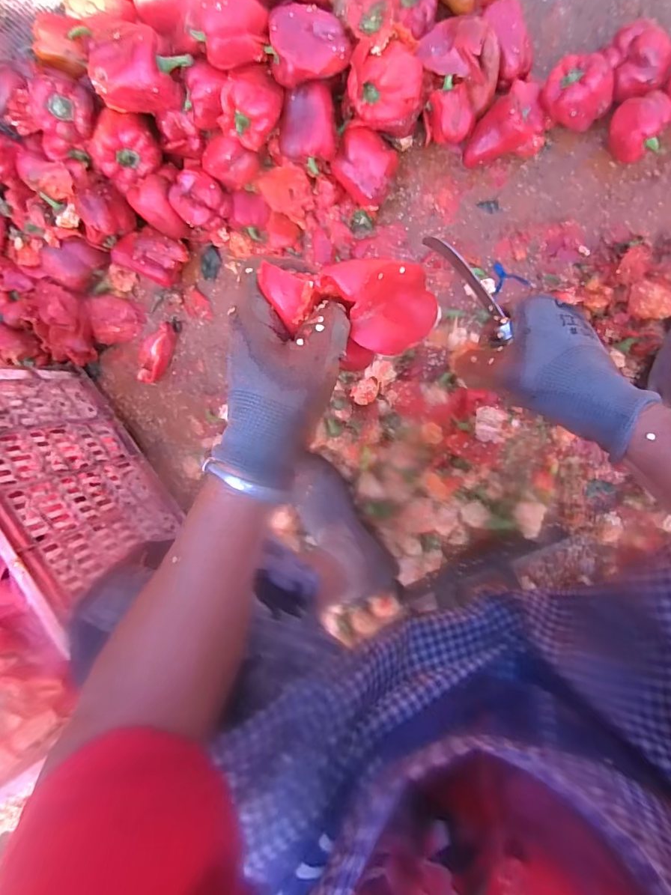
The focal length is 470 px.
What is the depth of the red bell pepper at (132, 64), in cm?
59.6
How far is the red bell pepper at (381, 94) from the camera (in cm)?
62.5
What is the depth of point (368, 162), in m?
0.664
